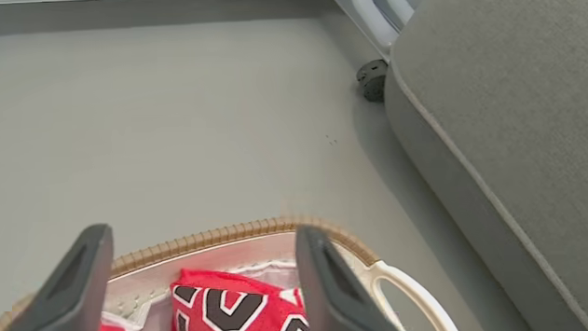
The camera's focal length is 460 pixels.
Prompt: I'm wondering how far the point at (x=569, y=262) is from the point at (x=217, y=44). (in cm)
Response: Roughly 54.5 cm.

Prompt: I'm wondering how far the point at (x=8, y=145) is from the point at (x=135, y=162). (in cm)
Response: Roughly 15.4 cm.

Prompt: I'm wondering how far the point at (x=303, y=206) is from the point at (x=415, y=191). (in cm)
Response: Roughly 17.2 cm.

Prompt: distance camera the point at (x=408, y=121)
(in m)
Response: Roughly 0.612 m.

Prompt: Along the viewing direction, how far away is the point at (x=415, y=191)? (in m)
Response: Roughly 0.670 m.

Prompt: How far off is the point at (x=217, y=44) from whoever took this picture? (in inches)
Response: Roughly 29.3 in.

